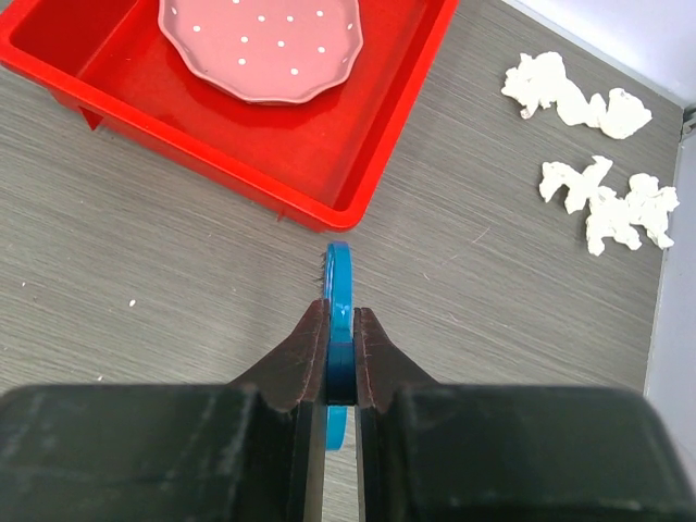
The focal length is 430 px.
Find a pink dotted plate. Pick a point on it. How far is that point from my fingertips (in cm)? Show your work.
Where the fingertips would meet: pixel (341, 312), depth ≈ 14.9 cm
Pink dotted plate: pixel (269, 51), depth ≈ 41.5 cm
Ahead = object depth - fingertip depth = 41.5 - 14.9 = 26.6 cm
Right of the fingertips ≈ -7.6 cm
Down from the fingertips ≈ -22.3 cm
Total distance = sqrt(ahead^2 + right^2 + down^2) = sqrt(26.6^2 + (-7.6)^2 + (-22.3)^2) = 35.5 cm
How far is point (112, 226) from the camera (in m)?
0.356
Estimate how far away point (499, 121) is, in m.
0.488
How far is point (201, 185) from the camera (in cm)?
38.3
